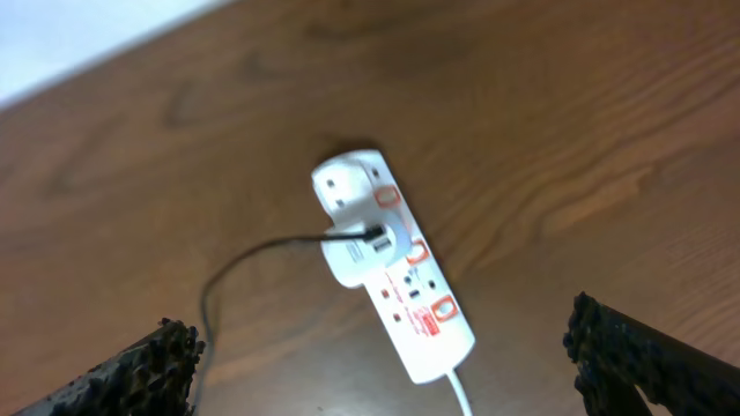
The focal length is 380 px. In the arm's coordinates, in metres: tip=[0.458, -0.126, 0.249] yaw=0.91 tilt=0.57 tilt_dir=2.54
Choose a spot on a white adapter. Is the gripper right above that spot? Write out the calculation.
White adapter: at (389, 265)
Where the gripper would land: (377, 284)
Offset right in the picture ≈ 0.009 m
Offset up in the picture ≈ 0.017 m
Picture right, in the arm's axes = (cos(yaw), sin(yaw)) = (cos(0.91), sin(0.91)) = (0.614, 0.790)
Picture up, in the arm's axes = (-sin(yaw), cos(yaw)) = (-0.790, 0.614)
Move = offset right · picture right + offset up · picture up = 0.009 · (0.614, 0.790) + 0.017 · (-0.790, 0.614) = (-0.008, 0.018) m
New position = tip + move = (0.458, -0.126) + (-0.008, 0.018) = (0.450, -0.108) m
Distance to move = √((-0.008)² + 0.018²) = 0.01970 m
Lined up (within 0.02 m)? 0.01970 < 0.02, so yes
